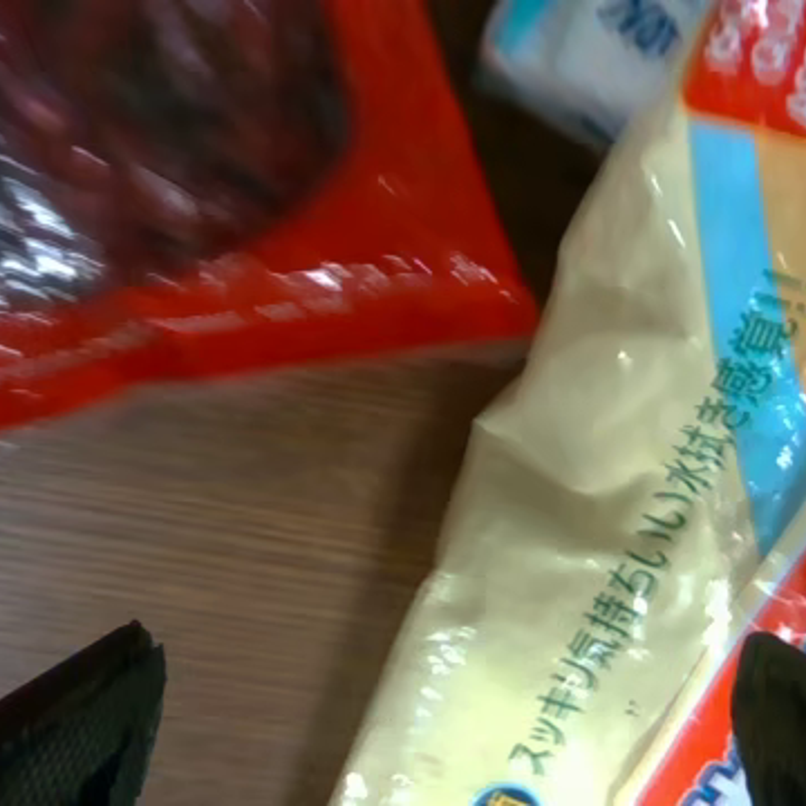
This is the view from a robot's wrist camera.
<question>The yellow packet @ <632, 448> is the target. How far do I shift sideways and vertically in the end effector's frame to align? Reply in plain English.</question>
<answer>Go 2.7 cm right and 2.2 cm up.</answer>
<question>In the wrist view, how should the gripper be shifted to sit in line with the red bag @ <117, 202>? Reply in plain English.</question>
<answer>Roughly 4.6 cm left and 5.4 cm up.</answer>
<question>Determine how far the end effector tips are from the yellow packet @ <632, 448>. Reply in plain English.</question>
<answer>Close to 4.0 cm.</answer>
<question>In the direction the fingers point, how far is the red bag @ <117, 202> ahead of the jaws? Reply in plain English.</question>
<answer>3.2 cm ahead.</answer>
